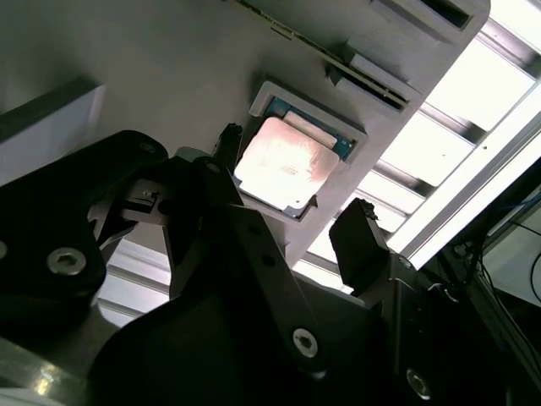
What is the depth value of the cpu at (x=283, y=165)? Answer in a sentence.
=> I'd estimate 16.8cm.
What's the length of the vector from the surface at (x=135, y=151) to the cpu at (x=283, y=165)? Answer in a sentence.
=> The distance is about 8.4cm.
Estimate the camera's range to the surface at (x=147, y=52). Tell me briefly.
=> Estimated at 15.5cm.
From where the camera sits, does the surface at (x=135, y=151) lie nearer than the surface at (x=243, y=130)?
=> Yes
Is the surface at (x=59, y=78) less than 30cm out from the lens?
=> Yes
